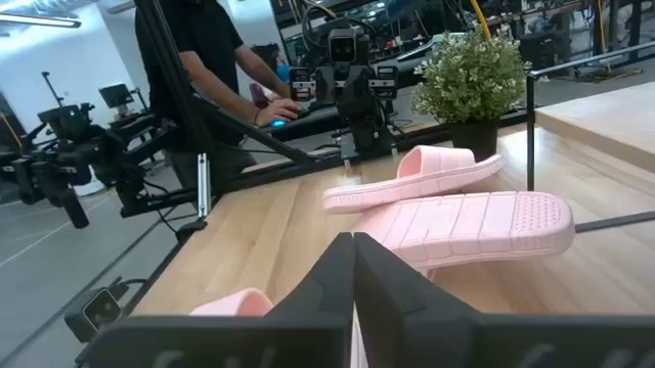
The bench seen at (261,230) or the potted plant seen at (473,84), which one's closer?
the potted plant
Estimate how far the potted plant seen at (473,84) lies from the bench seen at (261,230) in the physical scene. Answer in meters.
0.405 m
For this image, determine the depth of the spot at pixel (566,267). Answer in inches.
12.4 in
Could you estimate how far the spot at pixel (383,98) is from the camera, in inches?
22.8 in
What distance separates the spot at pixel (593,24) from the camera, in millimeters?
3263 mm
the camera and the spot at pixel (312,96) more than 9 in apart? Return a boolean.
true
